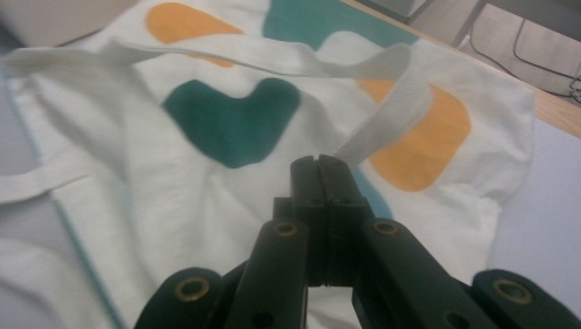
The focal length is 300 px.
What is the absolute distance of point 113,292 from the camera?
0.171 metres

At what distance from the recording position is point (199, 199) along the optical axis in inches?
7.55

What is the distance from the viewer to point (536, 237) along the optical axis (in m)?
0.235

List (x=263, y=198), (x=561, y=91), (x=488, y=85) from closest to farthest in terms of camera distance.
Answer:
(x=263, y=198) → (x=488, y=85) → (x=561, y=91)

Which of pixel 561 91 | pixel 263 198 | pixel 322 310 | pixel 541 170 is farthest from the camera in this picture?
pixel 561 91

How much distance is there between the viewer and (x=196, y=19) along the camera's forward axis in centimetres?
28.2

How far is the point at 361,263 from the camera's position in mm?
75

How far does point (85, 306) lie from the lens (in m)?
0.164

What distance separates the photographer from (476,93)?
237 millimetres

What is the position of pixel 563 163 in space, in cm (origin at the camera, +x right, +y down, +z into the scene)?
(26.4, 0.0, 28.5)

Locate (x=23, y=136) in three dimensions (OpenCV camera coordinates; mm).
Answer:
(-213, -22, 237)

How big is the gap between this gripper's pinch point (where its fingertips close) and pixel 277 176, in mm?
92

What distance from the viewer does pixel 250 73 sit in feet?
0.825

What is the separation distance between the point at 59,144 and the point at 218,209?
141mm

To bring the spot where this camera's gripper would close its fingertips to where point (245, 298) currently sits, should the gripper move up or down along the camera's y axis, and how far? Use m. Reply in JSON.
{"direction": "down", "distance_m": 0.017}

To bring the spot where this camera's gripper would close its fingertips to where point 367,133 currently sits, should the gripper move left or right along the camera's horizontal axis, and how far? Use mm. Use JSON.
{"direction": "right", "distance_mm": 28}

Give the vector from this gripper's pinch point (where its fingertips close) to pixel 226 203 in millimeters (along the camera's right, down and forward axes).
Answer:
(-51, 20, 87)

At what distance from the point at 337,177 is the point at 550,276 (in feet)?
0.753

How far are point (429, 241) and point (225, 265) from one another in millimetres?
136

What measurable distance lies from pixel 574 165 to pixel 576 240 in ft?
0.291

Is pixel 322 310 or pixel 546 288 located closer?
pixel 322 310

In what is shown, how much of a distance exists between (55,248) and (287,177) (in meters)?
0.156

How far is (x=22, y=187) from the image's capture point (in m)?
0.200

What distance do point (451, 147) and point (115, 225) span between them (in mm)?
243

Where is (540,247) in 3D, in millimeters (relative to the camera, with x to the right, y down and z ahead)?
(196, 65, 231)

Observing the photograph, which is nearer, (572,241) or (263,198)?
(263,198)

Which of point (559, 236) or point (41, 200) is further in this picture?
point (559, 236)
